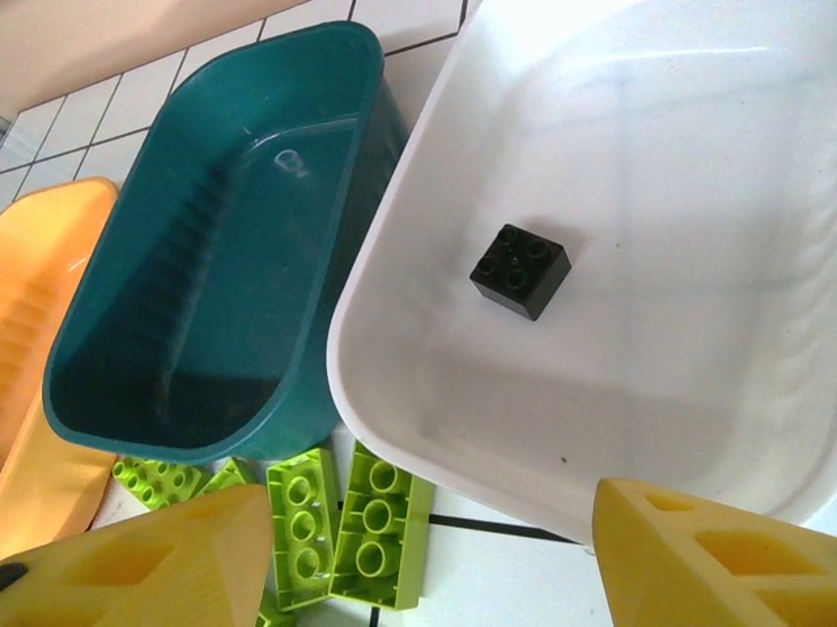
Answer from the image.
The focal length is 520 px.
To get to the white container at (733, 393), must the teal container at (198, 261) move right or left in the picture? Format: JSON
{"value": "right"}
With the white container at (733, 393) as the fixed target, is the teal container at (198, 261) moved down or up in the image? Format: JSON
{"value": "down"}
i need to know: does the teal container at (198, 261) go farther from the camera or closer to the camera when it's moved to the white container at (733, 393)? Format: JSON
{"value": "closer"}
